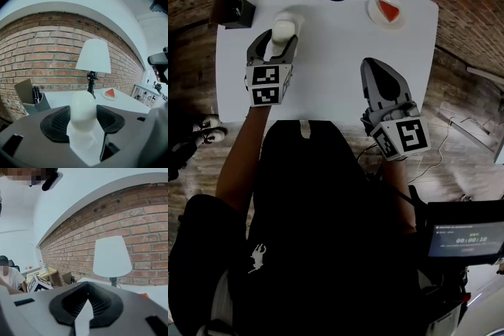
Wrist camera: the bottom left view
How much farther off is pixel <51, 205> than pixel <85, 284>?
A. 13.1 inches
B. 8.1 inches
C. 21.4 inches
D. 34.8 inches
C.
which one is more distant pixel <55, 205> or pixel <140, 206>
A. pixel <140, 206>
B. pixel <55, 205>
B.
Please estimate how far pixel <79, 258> lies from pixel <140, 206>.
A. 5.6 inches
B. 26.4 inches
C. 12.1 inches
B.
What's the z-distance of pixel <79, 258> from the camera?
A. 17.1 inches
B. 38.4 inches
C. 25.6 inches
C.
Let me know the depth of pixel <109, 229>.
A. 15.7 inches
B. 8.8 inches
C. 27.9 inches
D. 5.0 inches
A.
